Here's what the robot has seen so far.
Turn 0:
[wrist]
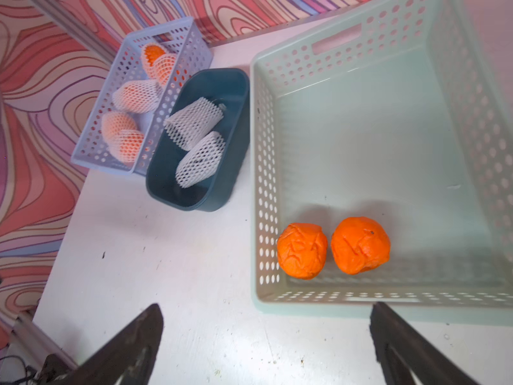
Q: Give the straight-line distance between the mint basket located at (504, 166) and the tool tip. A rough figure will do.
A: 0.25 metres
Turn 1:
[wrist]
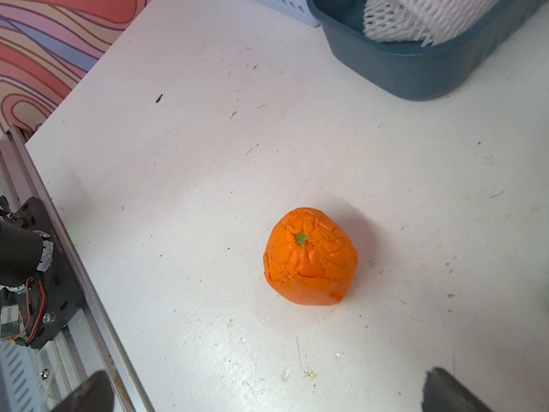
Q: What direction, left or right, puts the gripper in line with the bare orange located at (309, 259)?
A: right
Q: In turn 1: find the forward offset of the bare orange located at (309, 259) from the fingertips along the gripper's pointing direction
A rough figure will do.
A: 0.11 metres
